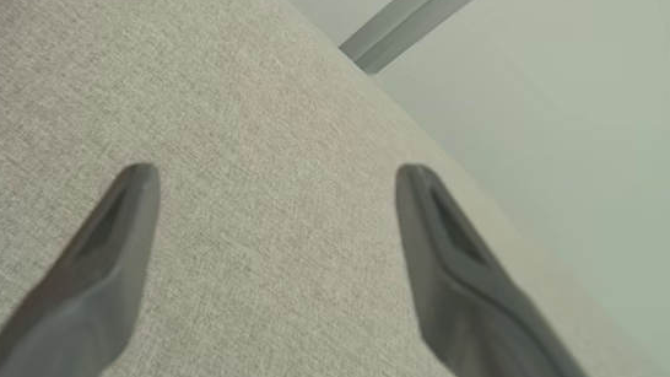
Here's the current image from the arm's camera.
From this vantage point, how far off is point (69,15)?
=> Roughly 9.1 in from the viewpoint.
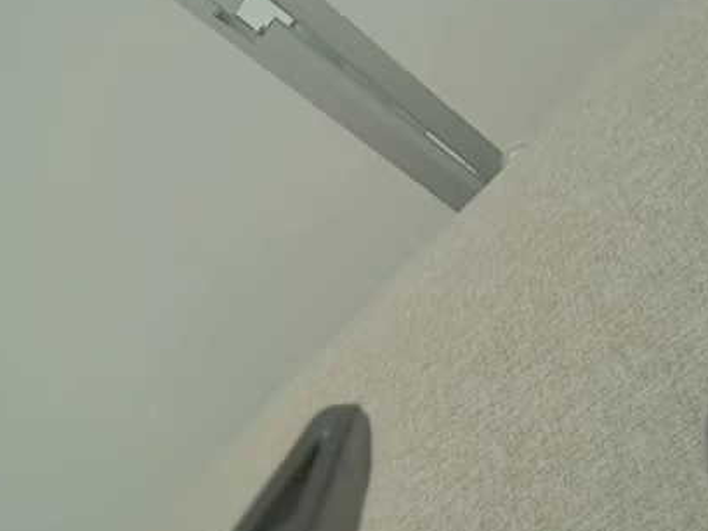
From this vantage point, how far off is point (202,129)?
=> Roughly 30.6 in from the viewpoint.
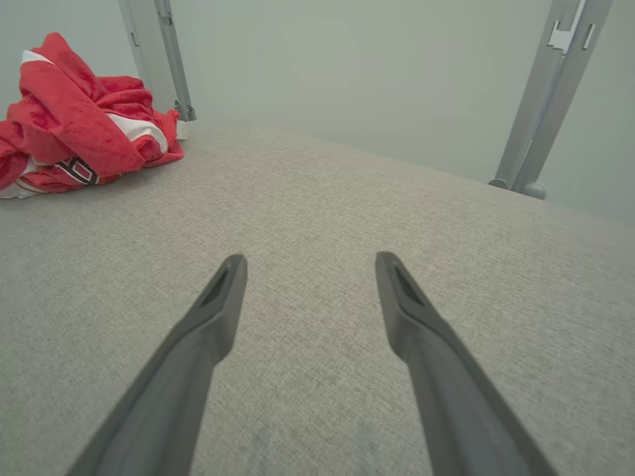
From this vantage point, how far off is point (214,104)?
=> Roughly 39.7 in from the viewpoint.
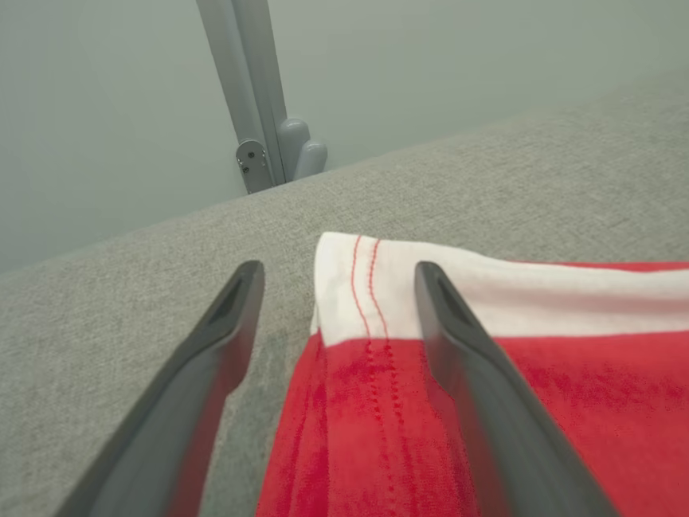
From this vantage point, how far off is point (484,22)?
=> Roughly 19.0 in from the viewpoint.
